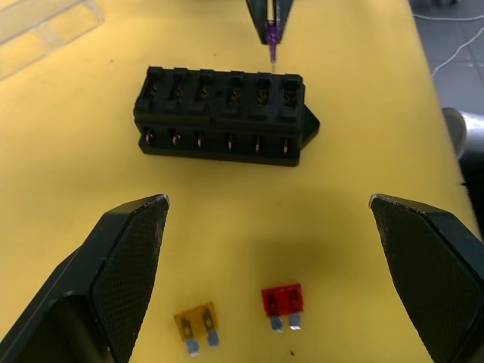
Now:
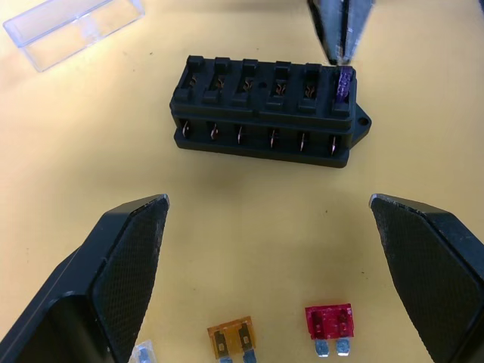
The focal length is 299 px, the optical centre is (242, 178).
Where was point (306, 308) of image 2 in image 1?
[262, 291]
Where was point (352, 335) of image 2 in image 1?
[302, 311]
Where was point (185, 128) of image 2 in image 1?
[149, 135]
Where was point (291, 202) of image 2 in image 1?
[248, 198]
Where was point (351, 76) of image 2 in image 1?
[298, 83]
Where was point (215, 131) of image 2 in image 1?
[177, 137]
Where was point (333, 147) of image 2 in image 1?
[286, 149]
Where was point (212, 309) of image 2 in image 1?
[179, 299]
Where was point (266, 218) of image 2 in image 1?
[226, 213]
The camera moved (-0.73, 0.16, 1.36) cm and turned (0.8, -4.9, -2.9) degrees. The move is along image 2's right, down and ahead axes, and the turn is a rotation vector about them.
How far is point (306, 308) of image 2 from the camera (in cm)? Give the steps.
Match in image 1: (262, 291)
Lens distortion: small
Without the rotation = (262, 291) rotated by (-0.8, 4.9, 2.9) degrees = (282, 298)
Shift in x = 282 − 306 = -24 px
Pixels from centre = 282 − 242 = 40 px
Depth = (focal length × move right − pixels from centre × move ahead) ÷ shift = (299 × (-0.73) − 40 × 1.36) ÷ (-24) = (-218.27 − 54.4) ÷ (-24) = -272.67 ÷ (-24) = 11.4 cm
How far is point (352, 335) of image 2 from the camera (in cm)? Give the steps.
Match in image 1: (302, 311)
Lens distortion: small
Without the rotation = (302, 311) rotated by (-0.8, 4.9, 2.9) degrees = (322, 322)
Shift in x = 322 − 352 = -30 px
Pixels from centre = 322 − 242 = 80 px
Depth = (focal length × move right − pixels from centre × move ahead) ÷ shift = (299 × (-0.73) − 80 × 1.36) ÷ (-30) = (-218.27 − 108.8) ÷ (-30) = -327.07 ÷ (-30) = 10.9 cm
